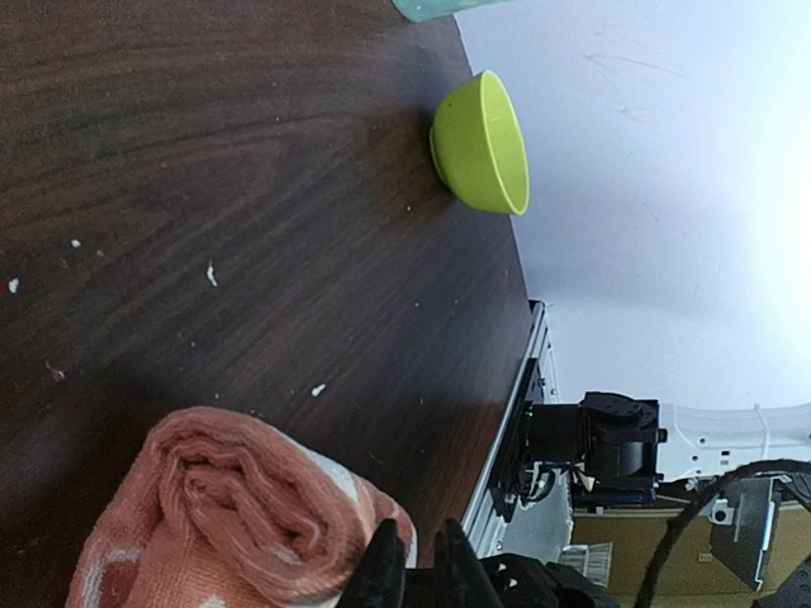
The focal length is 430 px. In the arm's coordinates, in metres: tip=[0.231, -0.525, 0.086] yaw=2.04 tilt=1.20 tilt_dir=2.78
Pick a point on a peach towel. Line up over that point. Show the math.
Peach towel: at (226, 516)
Going straight down, the gripper lands at: (226, 496)
Offset right in the image ≈ -0.025 m
Offset up in the image ≈ 0.003 m
Image right, in the arm's axes = (cos(yaw), sin(yaw)) = (cos(2.04), sin(2.04)) = (-0.452, 0.892)
Image up, in the arm's axes = (-sin(yaw), cos(yaw)) = (-0.892, -0.452)
Move = offset right · image right + offset up · image up = -0.025 · (-0.452, 0.892) + 0.003 · (-0.892, -0.452) = (0.009, -0.024) m
New position = tip + move = (0.231, -0.525) + (0.009, -0.024) = (0.240, -0.549) m
Length of the move = √(0.009² + (-0.024)²) = 0.026 m
Lined up already (within 0.02 m)? 0.026 ≥ 0.02, so no
